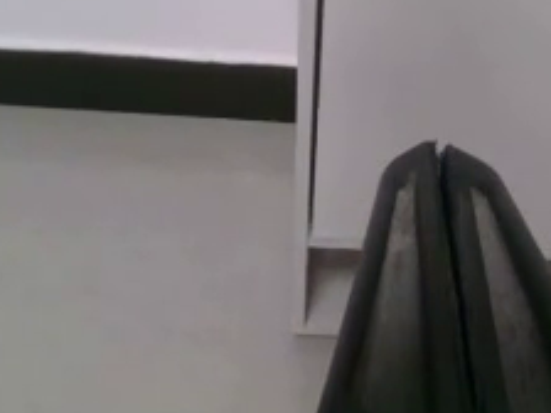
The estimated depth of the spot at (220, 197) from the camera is 0.840 m.
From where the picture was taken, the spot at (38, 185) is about 0.849 m away.
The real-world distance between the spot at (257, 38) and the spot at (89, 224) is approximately 0.252 m.
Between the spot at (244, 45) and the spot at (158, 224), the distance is 0.204 m.
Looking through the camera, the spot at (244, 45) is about 0.840 m away.
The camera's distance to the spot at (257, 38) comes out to 0.832 m.
